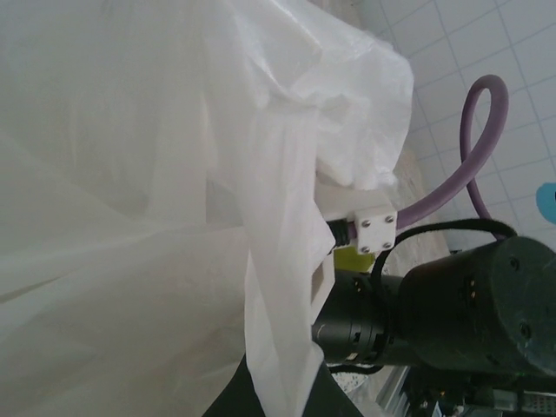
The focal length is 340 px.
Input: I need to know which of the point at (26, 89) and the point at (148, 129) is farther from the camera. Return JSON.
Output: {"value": "point at (148, 129)"}
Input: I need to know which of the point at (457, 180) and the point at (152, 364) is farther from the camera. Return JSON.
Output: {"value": "point at (152, 364)"}
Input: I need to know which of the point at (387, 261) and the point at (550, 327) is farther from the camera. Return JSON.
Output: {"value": "point at (387, 261)"}
